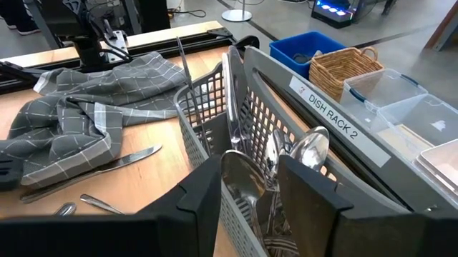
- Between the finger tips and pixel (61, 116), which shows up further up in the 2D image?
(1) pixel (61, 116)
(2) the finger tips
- 1
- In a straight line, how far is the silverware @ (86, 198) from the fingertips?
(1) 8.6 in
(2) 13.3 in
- 2
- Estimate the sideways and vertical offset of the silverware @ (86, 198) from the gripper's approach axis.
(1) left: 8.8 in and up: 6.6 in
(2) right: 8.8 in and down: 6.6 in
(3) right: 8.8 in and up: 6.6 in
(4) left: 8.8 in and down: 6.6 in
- 4
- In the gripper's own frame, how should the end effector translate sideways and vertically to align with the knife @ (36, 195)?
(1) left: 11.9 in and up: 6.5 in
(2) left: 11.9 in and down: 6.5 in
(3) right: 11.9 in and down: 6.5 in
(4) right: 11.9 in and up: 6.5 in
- 2
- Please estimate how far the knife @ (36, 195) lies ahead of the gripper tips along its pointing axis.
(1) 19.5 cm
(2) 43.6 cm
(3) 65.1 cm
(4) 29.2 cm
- 1
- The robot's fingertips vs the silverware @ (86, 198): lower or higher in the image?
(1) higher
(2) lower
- 1
